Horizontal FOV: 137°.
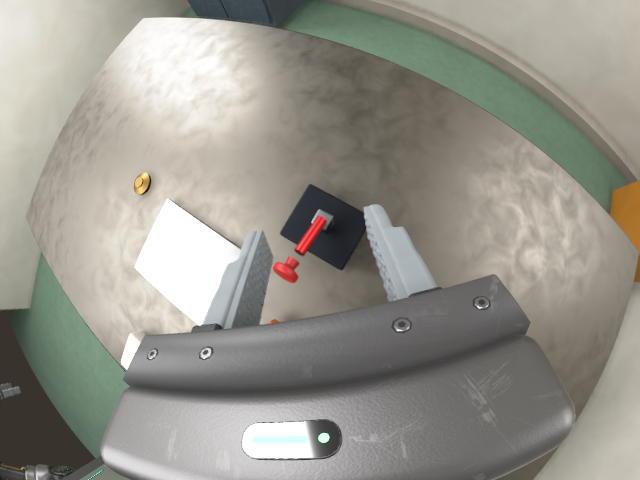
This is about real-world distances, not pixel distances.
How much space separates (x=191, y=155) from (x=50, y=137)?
7.383 feet

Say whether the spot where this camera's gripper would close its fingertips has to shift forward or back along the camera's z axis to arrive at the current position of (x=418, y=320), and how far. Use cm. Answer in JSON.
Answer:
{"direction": "back", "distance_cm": 9.6}

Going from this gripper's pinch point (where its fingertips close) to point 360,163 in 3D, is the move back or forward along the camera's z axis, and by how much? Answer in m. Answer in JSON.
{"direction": "forward", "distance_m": 0.338}

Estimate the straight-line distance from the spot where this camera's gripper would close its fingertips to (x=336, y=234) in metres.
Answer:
0.273

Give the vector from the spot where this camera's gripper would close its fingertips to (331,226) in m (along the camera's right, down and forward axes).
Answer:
(0.020, -0.017, 0.258)

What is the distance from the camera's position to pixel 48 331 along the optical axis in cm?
152.8

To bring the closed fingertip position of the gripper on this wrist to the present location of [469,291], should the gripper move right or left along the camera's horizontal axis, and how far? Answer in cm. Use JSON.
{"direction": "right", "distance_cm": 4.0}

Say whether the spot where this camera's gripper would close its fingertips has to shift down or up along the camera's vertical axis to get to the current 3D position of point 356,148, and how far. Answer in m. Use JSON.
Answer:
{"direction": "up", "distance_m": 0.174}

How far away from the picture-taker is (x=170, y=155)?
544 millimetres

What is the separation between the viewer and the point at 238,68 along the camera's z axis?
55.5cm

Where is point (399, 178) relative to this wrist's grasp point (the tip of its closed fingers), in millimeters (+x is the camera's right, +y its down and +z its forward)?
(152, -112, 326)

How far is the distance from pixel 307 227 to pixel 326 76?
14.20 inches

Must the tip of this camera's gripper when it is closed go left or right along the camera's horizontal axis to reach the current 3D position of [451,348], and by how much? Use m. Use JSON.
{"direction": "right", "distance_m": 0.030}

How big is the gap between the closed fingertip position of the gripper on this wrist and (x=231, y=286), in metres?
0.062

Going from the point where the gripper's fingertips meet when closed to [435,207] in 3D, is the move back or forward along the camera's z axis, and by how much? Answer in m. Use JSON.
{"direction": "forward", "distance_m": 0.313}

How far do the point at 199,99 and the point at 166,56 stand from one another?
293 mm

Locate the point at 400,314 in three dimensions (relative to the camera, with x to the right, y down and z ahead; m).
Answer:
(0.019, 0.018, 0.060)

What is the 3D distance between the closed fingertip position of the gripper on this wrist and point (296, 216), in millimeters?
287

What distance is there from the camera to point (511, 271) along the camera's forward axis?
43.3 centimetres

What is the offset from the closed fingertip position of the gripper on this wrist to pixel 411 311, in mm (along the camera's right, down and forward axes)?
(24, 21, -93)
